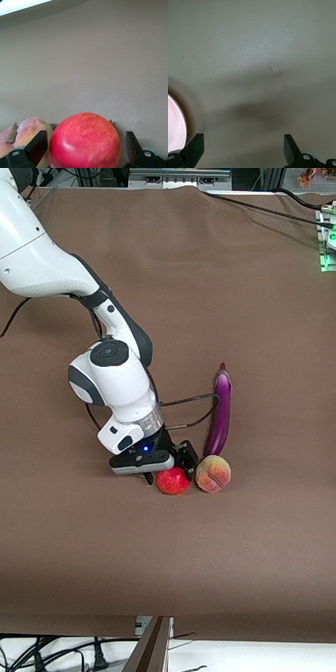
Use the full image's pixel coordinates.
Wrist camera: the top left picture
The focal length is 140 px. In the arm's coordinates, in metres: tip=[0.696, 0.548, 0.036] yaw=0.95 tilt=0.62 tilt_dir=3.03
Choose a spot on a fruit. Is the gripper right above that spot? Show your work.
Fruit: at (84, 141)
Spot straight below the gripper: (87, 134)
Offset right in the picture ≈ 0.011 m (measured in the arm's xy plane; from this camera angle, the point appears left of the landing spot)
Offset up in the picture ≈ -0.009 m
Picture right, in the arm's axes = (cos(yaw), sin(yaw)) = (cos(0.95), sin(0.95)) = (0.582, 0.813)
Picture up, in the arm's axes = (-sin(yaw), cos(yaw)) = (-0.813, 0.582)
Move = offset right · picture right + offset up · picture up = 0.011 · (0.582, 0.813) + (-0.009) · (-0.813, 0.582) = (0.014, 0.004) m
New position = tip + move = (0.696, 0.548) + (0.014, 0.004) = (0.710, 0.552) m
Length of the move = √(0.014² + 0.004²) = 0.015 m
Lined up (within 0.02 m)? 0.015 < 0.02, so yes
